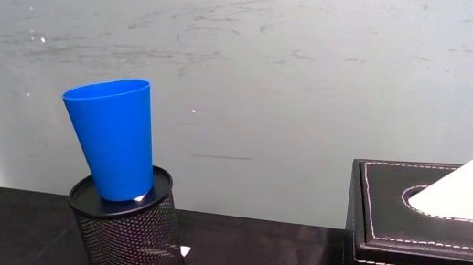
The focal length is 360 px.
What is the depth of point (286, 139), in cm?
63.3
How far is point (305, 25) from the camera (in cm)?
53.9
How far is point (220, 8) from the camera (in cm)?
57.5
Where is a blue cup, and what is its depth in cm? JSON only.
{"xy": [108, 111], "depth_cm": 23.7}
